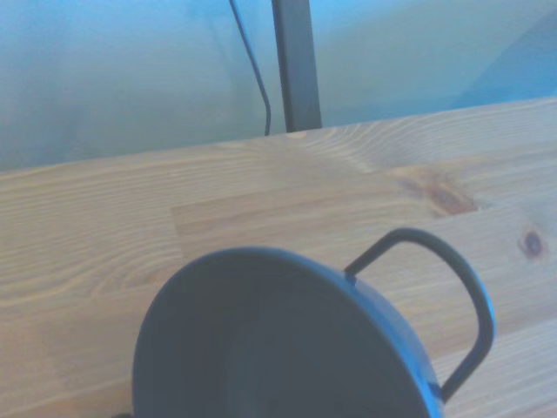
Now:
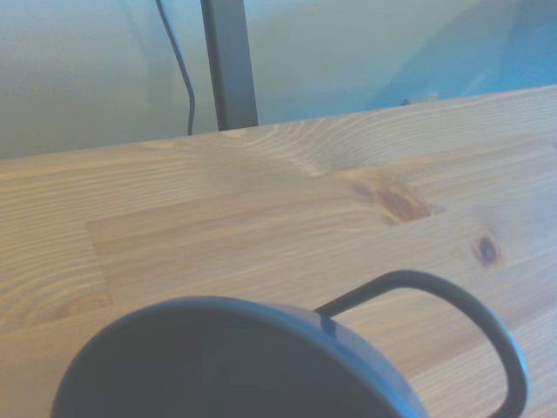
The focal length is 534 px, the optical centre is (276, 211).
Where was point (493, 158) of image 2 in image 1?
[546, 158]
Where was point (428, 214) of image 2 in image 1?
[475, 209]
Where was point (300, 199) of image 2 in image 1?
[352, 193]
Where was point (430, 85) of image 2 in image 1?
[508, 90]
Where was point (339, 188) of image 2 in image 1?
[390, 184]
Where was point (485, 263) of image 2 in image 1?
[530, 256]
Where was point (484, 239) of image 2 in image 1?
[530, 234]
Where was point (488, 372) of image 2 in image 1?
[525, 353]
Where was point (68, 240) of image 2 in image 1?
[156, 222]
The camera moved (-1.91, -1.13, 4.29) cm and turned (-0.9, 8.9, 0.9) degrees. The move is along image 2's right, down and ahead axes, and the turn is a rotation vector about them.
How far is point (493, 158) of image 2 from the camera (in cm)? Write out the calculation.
Match in image 1: (546, 158)
Lens distortion: small
Without the rotation = (546, 158) rotated by (0.9, -8.9, -0.9) degrees = (448, 150)
Parallax in x = 448 - 493 = -45 px
Pixels from centre = 448 - 276 = 172 px
Depth = (focal length · move right - pixels from centre · move ahead) / parallax = (534 · (-1.91) - 172 · 4.29) / (-45) = (-1019.94 - 737.88) / (-45) = -1757.82 / (-45) = 39.1 cm
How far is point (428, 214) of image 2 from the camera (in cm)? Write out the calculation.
Match in image 1: (475, 209)
Lens distortion: small
Without the rotation = (475, 209) rotated by (0.9, -8.9, -0.9) degrees = (385, 199)
Parallax in x = 385 - 428 = -43 px
Pixels from centre = 385 - 276 = 109 px
Depth = (focal length · move right - pixels from centre · move ahead) / parallax = (534 · (-1.91) - 109 · 4.29) / (-43) = (-1019.94 - 467.61) / (-43) = -1487.55 / (-43) = 34.6 cm
